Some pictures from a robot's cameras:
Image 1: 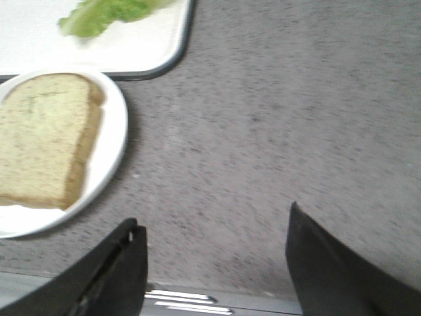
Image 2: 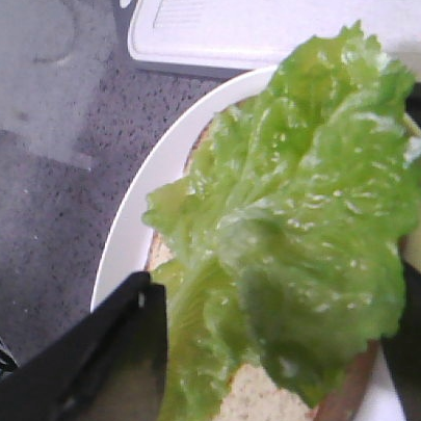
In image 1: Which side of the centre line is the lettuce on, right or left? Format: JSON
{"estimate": "left"}

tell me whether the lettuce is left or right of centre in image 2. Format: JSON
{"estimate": "right"}

